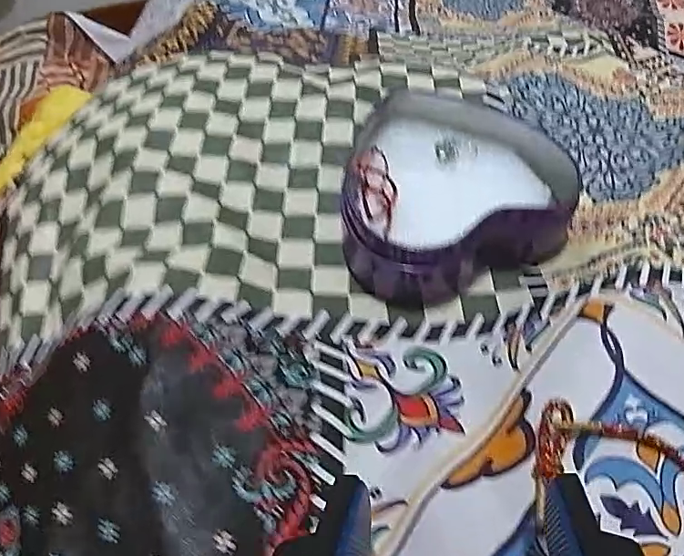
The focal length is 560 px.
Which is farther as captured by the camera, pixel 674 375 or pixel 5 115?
pixel 5 115

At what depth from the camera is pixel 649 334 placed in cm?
17.0

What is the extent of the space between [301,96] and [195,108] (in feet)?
0.18

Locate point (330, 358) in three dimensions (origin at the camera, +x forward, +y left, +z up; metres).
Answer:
(0.195, 0.004, -0.028)

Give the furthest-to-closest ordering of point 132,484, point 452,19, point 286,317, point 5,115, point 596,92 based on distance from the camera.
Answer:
point 5,115
point 452,19
point 596,92
point 286,317
point 132,484

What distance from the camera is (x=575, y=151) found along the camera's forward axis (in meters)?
0.28

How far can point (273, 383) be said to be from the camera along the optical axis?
0.18 m

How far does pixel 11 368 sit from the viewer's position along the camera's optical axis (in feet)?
0.72

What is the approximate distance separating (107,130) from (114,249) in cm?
7.9

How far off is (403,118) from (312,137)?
1.81 inches

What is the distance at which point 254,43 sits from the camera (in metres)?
0.35

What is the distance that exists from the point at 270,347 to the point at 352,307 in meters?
0.04

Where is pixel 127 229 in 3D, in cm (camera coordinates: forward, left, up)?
(23.1, 9.4, 2.3)

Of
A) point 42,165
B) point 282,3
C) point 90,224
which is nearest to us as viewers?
point 90,224

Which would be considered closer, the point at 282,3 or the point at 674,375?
the point at 674,375

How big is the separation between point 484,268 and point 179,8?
37.7cm

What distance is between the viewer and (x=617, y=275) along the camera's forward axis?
19.4 cm

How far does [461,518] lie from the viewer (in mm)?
138

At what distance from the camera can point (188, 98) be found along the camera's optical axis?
0.28 m

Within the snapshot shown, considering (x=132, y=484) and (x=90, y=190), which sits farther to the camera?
(x=90, y=190)

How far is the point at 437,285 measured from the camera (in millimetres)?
212

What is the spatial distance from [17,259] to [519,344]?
23.4cm

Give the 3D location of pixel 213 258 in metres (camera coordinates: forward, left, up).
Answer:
(0.219, 0.051, 0.008)
